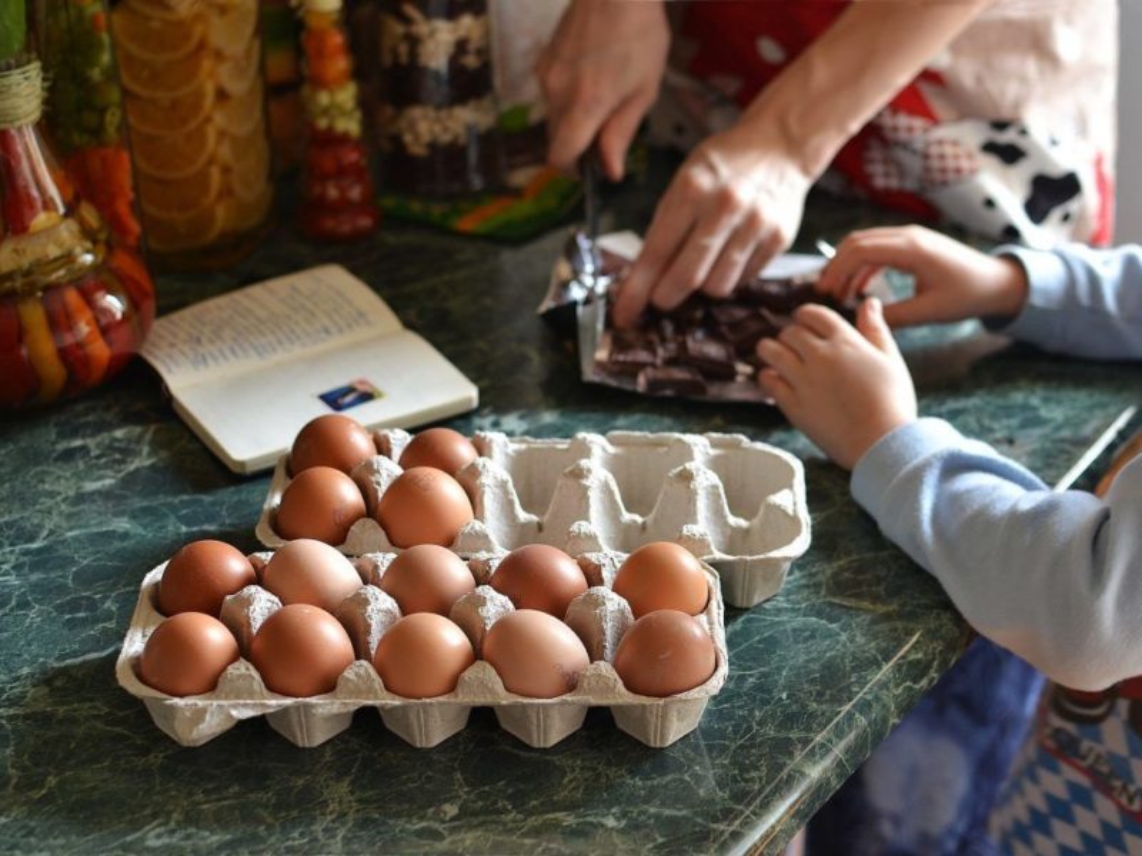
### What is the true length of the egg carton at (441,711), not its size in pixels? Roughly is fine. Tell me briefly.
I'd say 25 centimetres.

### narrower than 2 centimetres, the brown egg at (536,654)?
No

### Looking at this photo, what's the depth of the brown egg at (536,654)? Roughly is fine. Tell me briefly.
It's roughly 89 centimetres from the lens.

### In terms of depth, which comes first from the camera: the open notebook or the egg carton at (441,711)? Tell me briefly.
Should be the egg carton.

